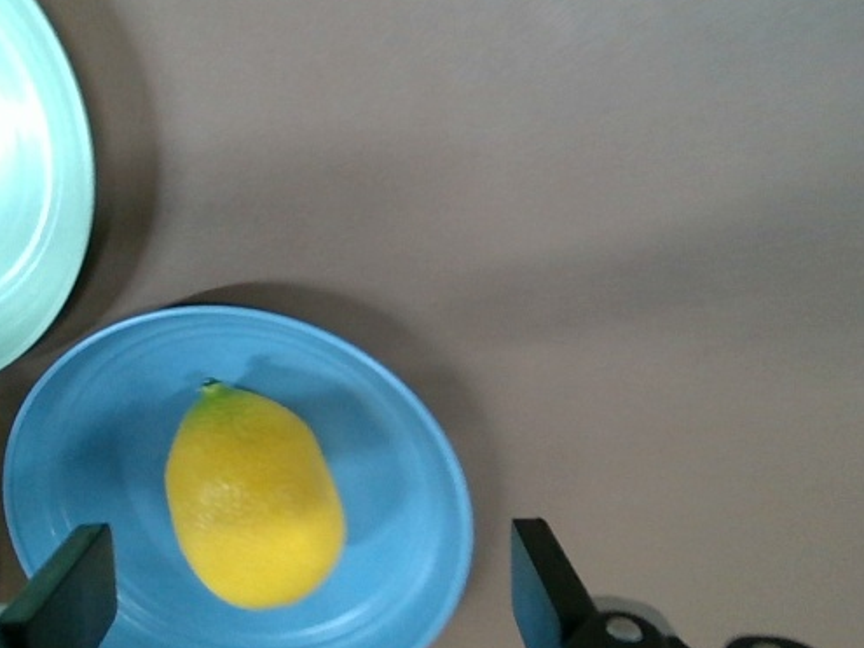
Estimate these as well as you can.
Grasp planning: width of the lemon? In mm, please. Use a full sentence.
The real width of the lemon is roughly 60 millimeters.
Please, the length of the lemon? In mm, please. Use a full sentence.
Lengthwise, the lemon comes in at around 86 millimeters.
